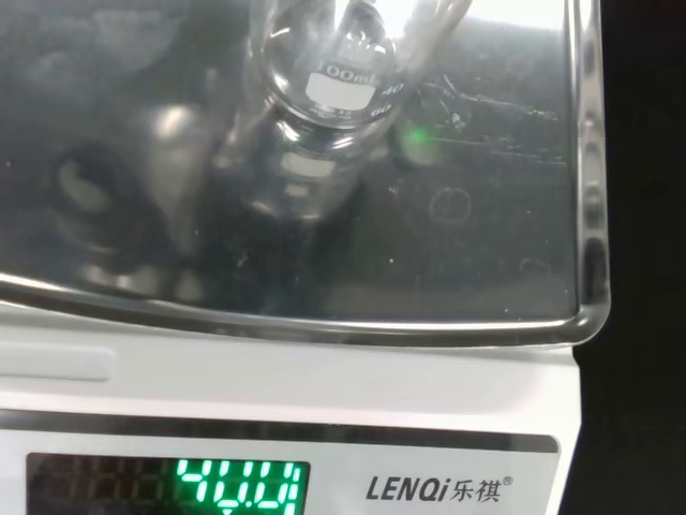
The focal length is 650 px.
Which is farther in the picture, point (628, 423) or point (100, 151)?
point (628, 423)

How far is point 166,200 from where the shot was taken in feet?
0.573

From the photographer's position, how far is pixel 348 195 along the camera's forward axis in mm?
186

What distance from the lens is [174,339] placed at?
0.596ft

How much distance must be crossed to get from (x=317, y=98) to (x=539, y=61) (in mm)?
74

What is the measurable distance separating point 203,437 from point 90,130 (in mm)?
89

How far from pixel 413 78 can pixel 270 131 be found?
0.155 ft

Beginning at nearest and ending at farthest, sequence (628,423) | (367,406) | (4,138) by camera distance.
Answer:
(4,138) < (367,406) < (628,423)

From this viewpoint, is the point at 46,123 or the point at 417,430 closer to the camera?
the point at 46,123

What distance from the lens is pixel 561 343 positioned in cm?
18.4

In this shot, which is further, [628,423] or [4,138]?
[628,423]

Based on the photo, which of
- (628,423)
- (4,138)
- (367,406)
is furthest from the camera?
(628,423)

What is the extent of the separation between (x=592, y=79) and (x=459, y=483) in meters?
0.133

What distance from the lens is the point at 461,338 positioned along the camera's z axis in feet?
0.593

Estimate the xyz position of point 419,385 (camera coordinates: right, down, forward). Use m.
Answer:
(0.022, 0.038, 0.194)

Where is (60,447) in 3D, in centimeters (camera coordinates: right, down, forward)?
(-7.6, 5.1, 17.7)

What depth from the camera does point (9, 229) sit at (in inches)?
6.47

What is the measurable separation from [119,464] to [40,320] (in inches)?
1.77

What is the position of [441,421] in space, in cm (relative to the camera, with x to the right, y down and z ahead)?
(2.8, 4.8, 19.5)

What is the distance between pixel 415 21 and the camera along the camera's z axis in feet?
0.640

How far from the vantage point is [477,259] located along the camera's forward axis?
0.624ft

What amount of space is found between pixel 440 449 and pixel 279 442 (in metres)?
0.048

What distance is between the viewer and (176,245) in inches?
6.80
